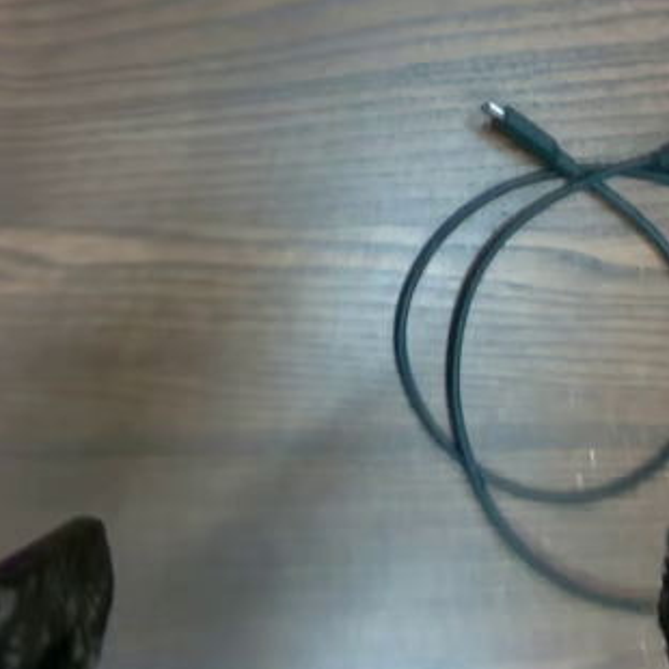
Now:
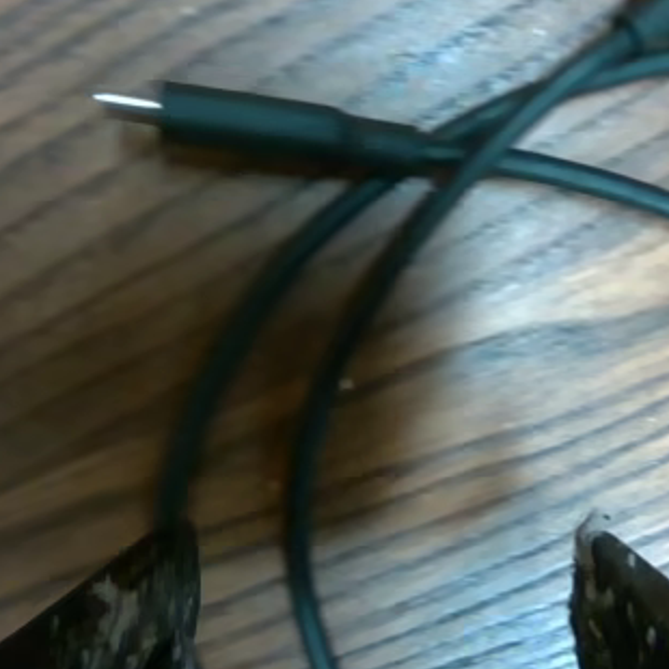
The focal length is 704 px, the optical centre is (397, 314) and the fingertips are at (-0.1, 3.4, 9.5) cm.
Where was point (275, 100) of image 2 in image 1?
[540, 129]
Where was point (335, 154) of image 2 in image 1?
[542, 155]
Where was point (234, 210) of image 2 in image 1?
[495, 162]
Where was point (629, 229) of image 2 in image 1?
[629, 233]
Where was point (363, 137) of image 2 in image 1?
[559, 156]
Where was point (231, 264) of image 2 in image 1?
[485, 180]
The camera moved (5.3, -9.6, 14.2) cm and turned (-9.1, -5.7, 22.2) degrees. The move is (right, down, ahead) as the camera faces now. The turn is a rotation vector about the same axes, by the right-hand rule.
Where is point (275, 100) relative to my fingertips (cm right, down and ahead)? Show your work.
Match in image 1: (540, 129)
Lens distortion: small
Corrected for the turn = (540, 129) rotated by (9.1, 5.7, -22.2) degrees = (514, -59)
Shift in x = 514 - 275 = 239 px
Pixels from centre = 514 - 397 = 117 px
Depth = (focal length × move right - pixels from centre × move ahead) / shift = (704 × 5.3 - 117 × 14.2) / 239 = (3731.2 - 1661.4) / 239 = 2069.8 / 239 = 8.7 cm
Right of the camera = (x - centre x) × depth / focal length = (275 - 397) × 8.7 / 704 = -1.5 cm
Down from the camera = (y - centre y) × depth / focal length = (100 - 314) × 8.7 / 704 = -2.6 cm
Offset = (right, down, depth) - fingertips = (-1.5, -2.6, 8.7) - (-0.1, 3.4, 9.5) = (-1.4, -6.0, -0.8) cm
Between the fingers? no
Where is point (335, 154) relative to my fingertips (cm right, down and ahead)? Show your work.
Match in image 1: (542, 155)
Lens distortion: small
Corrected for the turn = (542, 155) rotated by (9.1, 5.7, -22.2) degrees = (526, -32)
Shift in x = 526 - 335 = 191 px
Pixels from centre = 526 - 397 = 129 px
Depth = (focal length × move right - pixels from centre × move ahead) / shift = (704 × 5.3 - 129 × 14.2) / 191 = (3731.2 - 1831.8) / 191 = 1899.4 / 191 = 9.9 cm
Right of the camera = (x - centre x) × depth / focal length = (335 - 397) × 9.9 / 704 = -0.9 cm
Down from the camera = (y - centre y) × depth / focal length = (154 - 314) × 9.9 / 704 = -2.2 cm
Offset = (right, down, depth) - fingertips = (-0.9, -2.2, 9.9) - (-0.1, 3.4, 9.5) = (-0.8, -5.6, 0.4) cm
Between the fingers? no
